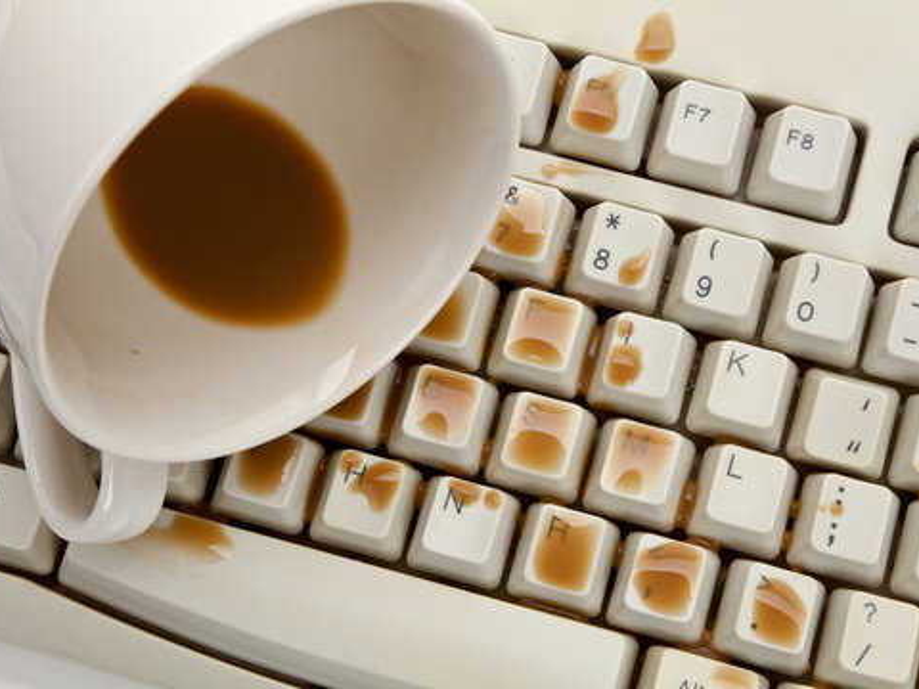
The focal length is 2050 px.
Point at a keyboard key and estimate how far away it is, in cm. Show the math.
Pixel: (803, 163)
Edges: (785, 209), (822, 113)
Apparent size = √((822 − 785)² + (209 − 113)²) = 103 px
Physical size ≈ 1.8 cm
Distance = focal length × physical size ÷ apparent size = 2050 × 1.8 ÷ 103 = 35.8 cm
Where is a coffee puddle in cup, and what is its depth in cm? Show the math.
Pixel: (230, 211)
Edges: (140, 133), (330, 301)
Apparent size = √((330 − 140)² + (301 − 133)²) = 254 px
Physical size ≈ 4.2 cm
Distance = focal length × physical size ÷ apparent size = 2050 × 4.2 ÷ 254 = 33.9 cm
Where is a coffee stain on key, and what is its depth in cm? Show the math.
Pixel: (186, 540)
Edges: (131, 540), (232, 544)
Apparent size = √((232 − 131)² + (544 − 540)²) = 101 px
Physical size ≈ 1.8 cm
Distance = focal length × physical size ÷ apparent size = 2050 × 1.8 ÷ 101 = 36.5 cm
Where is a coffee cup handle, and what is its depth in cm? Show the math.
Pixel: (77, 481)
Edges: (10, 358), (140, 533)
Apparent size = √((140 − 10)² + (533 − 358)²) = 218 px
Physical size ≈ 3.7 cm
Distance = focal length × physical size ÷ apparent size = 2050 × 3.7 ÷ 218 = 34.8 cm
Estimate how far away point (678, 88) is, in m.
0.371
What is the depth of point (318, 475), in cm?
37.1
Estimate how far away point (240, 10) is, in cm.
28.4
